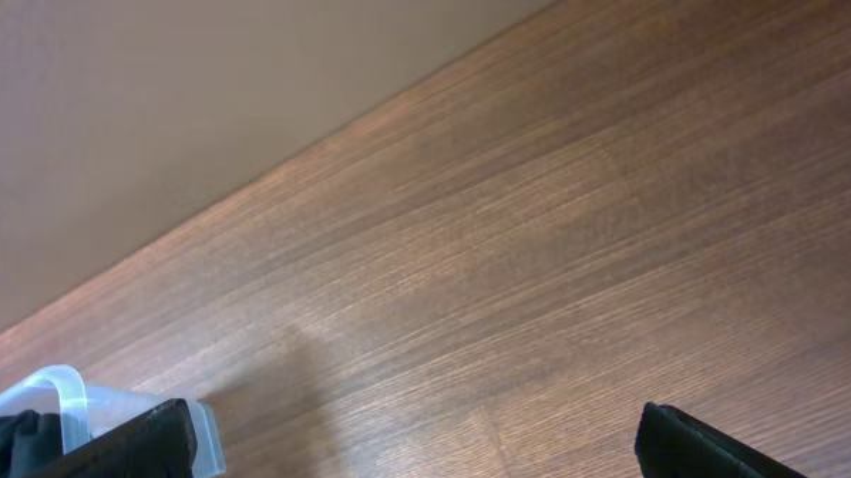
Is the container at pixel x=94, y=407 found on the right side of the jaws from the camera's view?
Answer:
Nope.
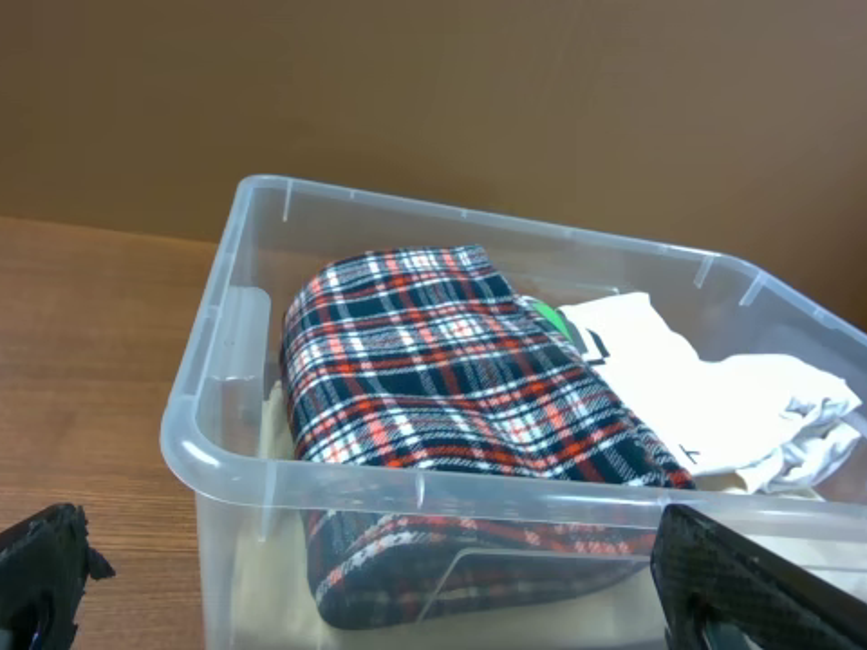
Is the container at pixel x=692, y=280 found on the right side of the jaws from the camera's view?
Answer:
Yep.
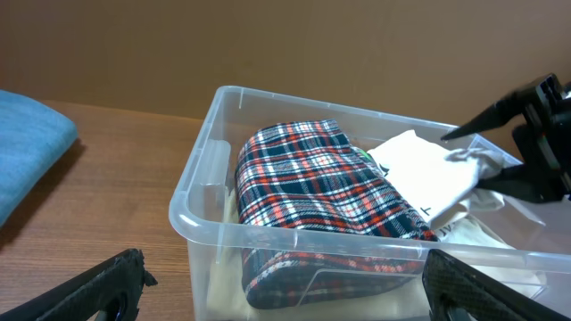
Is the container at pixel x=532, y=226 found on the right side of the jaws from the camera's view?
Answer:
Yep.
